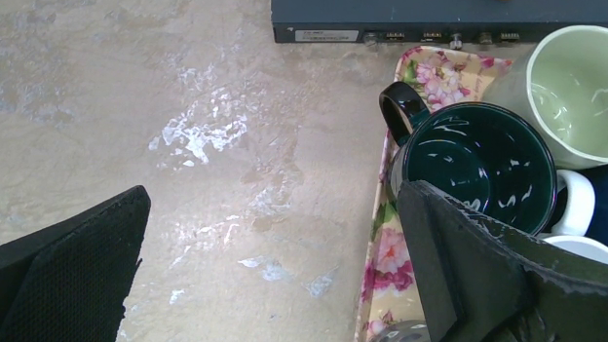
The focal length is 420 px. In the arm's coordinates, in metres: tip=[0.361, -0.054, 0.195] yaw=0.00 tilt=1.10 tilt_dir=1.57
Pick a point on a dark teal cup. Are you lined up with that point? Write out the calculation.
Dark teal cup: pixel (473, 149)
Spot straight below the gripper: (290, 215)
Offset right in the picture ≈ 0.132 m
Offset up in the picture ≈ 0.044 m
Picture right, in the arm's axes = (cos(yaw), sin(yaw)) = (cos(0.00), sin(0.00)) = (1.000, 0.000)
Picture up, in the arm's axes = (-sin(yaw), cos(yaw)) = (0.000, 1.000)
Move = offset right × picture right + offset up × picture up = 0.132 × (1.000, 0.000) + 0.044 × (0.000, 1.000) = (0.132, 0.044) m
Target = tip + move = (0.361, -0.054) + (0.132, 0.044) = (0.493, -0.010) m
Length of the move = √(0.132² + 0.044²) = 0.139 m
Lined up (within 0.02 m)? 0.139 ≥ 0.02, so no
